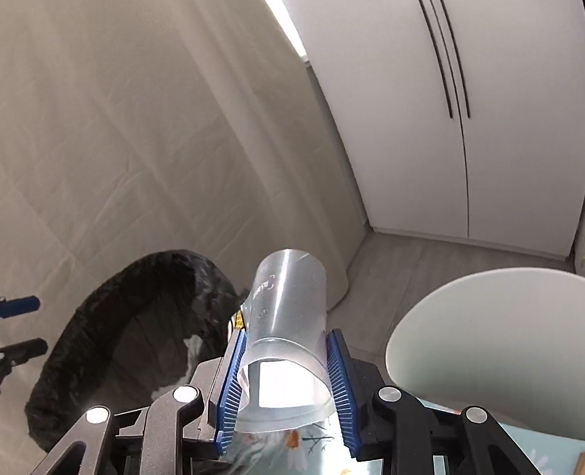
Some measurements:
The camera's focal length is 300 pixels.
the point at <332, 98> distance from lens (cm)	105.7
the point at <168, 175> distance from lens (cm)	64.5
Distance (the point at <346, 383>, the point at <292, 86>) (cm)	102.7
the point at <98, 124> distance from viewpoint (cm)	49.9
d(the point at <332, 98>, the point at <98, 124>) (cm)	84.1
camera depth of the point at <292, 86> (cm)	93.7
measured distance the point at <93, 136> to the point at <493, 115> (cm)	109.8
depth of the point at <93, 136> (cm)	49.5
